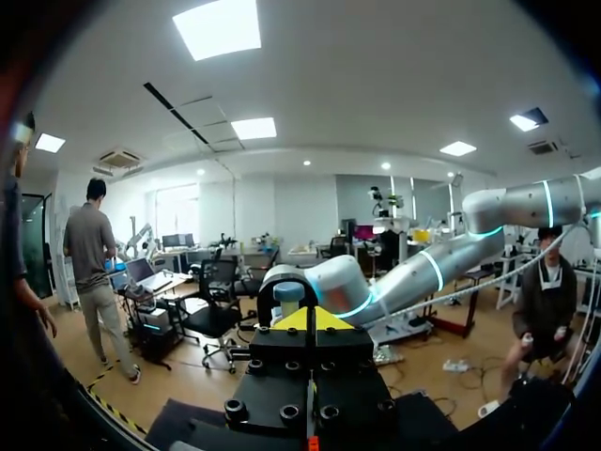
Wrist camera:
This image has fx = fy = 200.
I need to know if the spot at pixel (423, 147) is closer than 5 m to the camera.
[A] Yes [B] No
A
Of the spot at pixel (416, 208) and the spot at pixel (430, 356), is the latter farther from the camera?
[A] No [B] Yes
A
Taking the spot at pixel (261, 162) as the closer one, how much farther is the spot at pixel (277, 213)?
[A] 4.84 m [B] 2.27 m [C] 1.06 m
C
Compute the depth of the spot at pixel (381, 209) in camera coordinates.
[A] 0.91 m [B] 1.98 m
B
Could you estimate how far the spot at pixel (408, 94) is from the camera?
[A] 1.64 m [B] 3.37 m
A
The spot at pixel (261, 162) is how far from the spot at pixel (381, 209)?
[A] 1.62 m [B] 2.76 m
B
